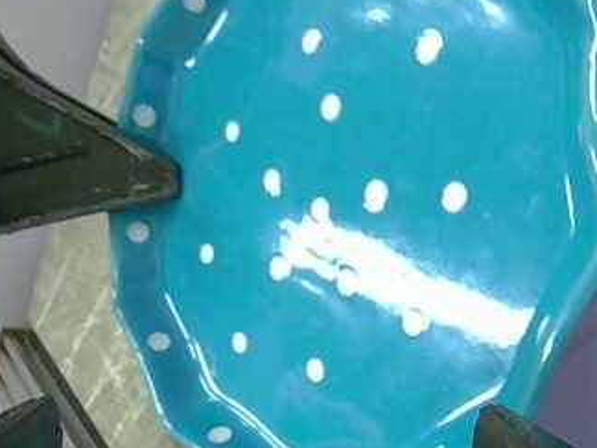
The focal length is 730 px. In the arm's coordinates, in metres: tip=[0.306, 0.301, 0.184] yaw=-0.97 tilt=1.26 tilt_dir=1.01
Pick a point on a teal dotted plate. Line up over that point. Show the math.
Teal dotted plate: pixel (369, 74)
Where the gripper would land: (595, 435)
Gap right in the image ≈ -0.018 m
Gap up in the image ≈ 0.105 m
Image right, in the arm's axes = (cos(yaw), sin(yaw)) = (cos(-0.97), sin(-0.97)) = (0.565, -0.825)
Image up, in the arm's axes = (-sin(yaw), cos(yaw)) = (0.825, 0.565)
Move = gap right · image right + gap up · image up = -0.018 · (0.565, -0.825) + 0.105 · (0.825, 0.565) = (0.076, 0.074) m
Goal = tip + move = (0.306, 0.301) + (0.076, 0.074) = (0.382, 0.375) m
Length of the move = √(0.076² + 0.074²) = 0.106 m
Lined up before moving (within 0.02 m)? 0.106 ≥ 0.02, so no
